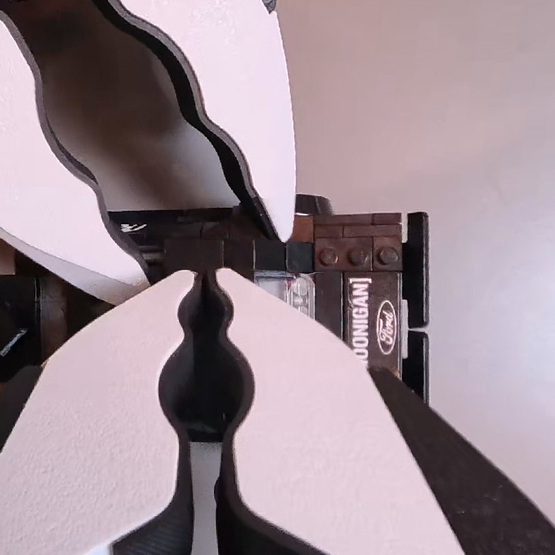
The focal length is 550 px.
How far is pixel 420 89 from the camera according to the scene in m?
0.188

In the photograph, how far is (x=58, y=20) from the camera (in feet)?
0.623

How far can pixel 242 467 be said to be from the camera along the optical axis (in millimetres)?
76

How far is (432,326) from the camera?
18.4cm

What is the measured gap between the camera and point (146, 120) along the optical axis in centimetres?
18.8

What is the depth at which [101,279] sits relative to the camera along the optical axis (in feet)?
0.434

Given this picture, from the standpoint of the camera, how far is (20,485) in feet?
0.225
